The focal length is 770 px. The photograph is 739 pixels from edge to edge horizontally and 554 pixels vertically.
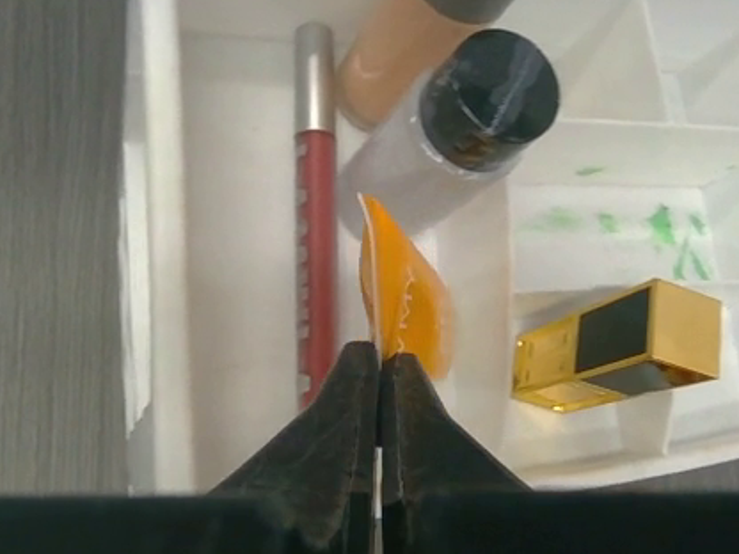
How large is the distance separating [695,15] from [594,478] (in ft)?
0.56

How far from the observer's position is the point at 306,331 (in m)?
0.24

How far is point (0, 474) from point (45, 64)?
0.752 ft

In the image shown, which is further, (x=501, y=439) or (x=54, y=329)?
(x=54, y=329)

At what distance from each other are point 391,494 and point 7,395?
375mm

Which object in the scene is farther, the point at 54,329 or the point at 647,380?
the point at 54,329

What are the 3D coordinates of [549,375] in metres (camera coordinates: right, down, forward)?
(0.056, 0.031, 0.237)

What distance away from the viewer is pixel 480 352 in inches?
9.47

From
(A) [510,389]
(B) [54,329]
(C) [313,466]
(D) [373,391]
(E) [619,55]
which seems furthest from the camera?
(B) [54,329]

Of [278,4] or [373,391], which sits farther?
[278,4]

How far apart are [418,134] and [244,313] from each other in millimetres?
81

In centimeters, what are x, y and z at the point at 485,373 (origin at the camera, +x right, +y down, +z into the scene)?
(3.7, 3.0, 24.1)

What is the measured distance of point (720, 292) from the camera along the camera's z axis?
0.28m

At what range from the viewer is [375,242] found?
153 mm

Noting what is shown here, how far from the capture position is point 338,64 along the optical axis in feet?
0.86

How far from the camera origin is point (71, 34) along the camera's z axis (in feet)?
1.50

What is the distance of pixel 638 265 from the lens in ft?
0.95

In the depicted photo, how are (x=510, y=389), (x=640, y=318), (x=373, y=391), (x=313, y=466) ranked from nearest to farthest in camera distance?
1. (x=313, y=466)
2. (x=373, y=391)
3. (x=640, y=318)
4. (x=510, y=389)

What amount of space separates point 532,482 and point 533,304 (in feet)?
0.19

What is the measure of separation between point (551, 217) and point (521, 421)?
77mm

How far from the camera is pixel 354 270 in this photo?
0.25 meters

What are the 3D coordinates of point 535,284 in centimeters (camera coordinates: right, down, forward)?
(6.0, 0.3, 27.4)

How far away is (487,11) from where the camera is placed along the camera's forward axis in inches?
7.94
